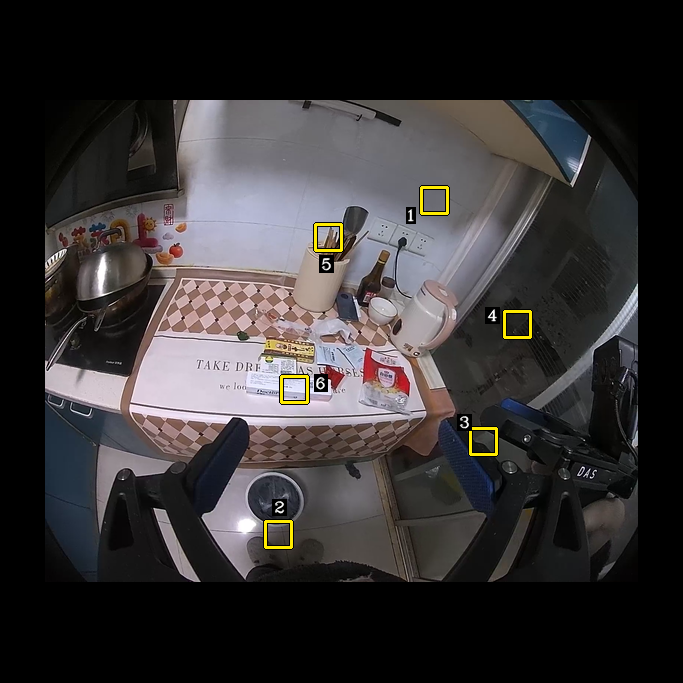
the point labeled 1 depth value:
65.9 cm
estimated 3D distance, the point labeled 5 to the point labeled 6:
43.3 cm
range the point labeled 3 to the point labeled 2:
105.1 cm
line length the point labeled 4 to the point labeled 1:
52.7 cm
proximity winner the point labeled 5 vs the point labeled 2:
the point labeled 5
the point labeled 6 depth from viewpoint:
54.6 cm
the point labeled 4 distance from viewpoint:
60.7 cm
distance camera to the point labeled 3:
69.3 cm
